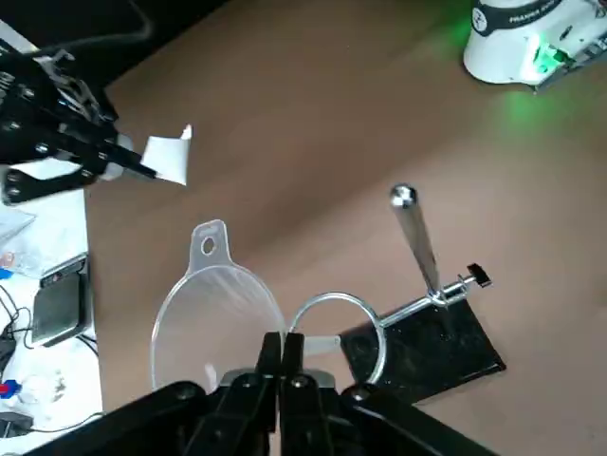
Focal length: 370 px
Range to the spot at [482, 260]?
56.1 cm.
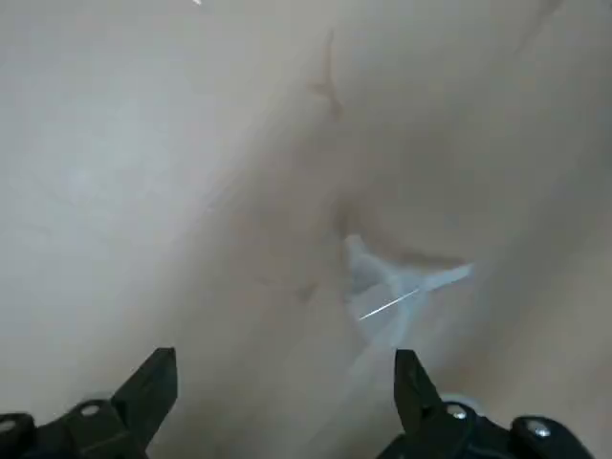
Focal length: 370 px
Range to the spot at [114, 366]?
38.8 cm.
